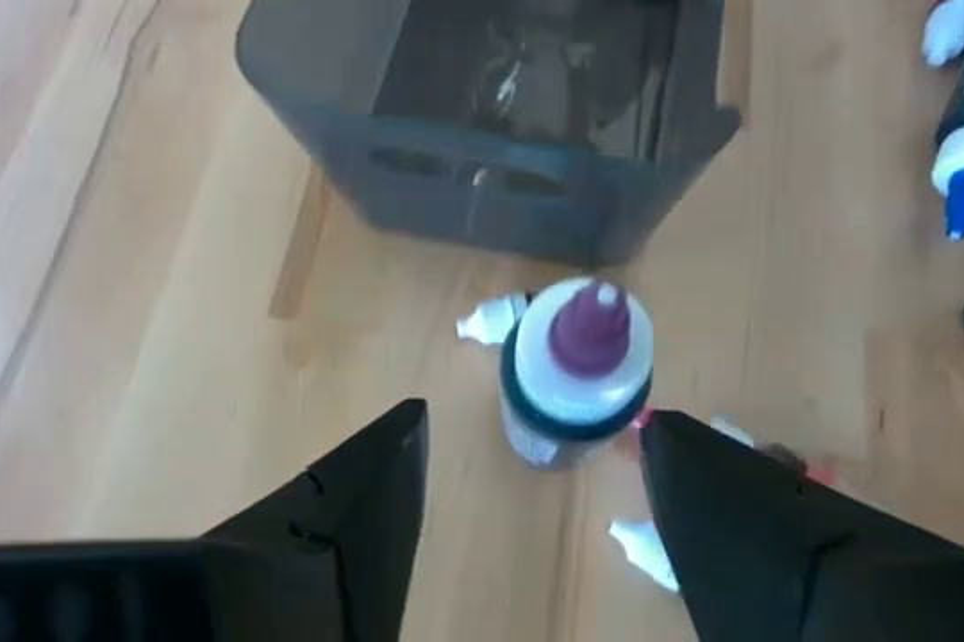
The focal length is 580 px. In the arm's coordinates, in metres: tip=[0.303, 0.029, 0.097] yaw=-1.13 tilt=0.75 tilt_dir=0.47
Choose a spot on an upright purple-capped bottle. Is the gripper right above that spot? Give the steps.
Upright purple-capped bottle: pixel (575, 364)
Where the gripper would land: (526, 497)
Error right in the picture ≈ 0.009 m
Error up in the picture ≈ 0.015 m
Picture right, in the arm's axes = (cos(yaw), sin(yaw)) = (cos(-1.13), sin(-1.13)) = (0.427, -0.904)
Picture up, in the arm's axes = (-sin(yaw), cos(yaw)) = (0.904, 0.427)
Move = error right · picture right + error up · picture up = 0.009 · (0.427, -0.904) + 0.015 · (0.904, 0.427) = (0.017, -0.002) m
New position = tip + move = (0.303, 0.029) + (0.017, -0.002) = (0.320, 0.027) m
Length of the move = √(0.017² + (-0.002)²) = 0.017 m
Lined up (within 0.02 m)? 0.017 < 0.02, so yes
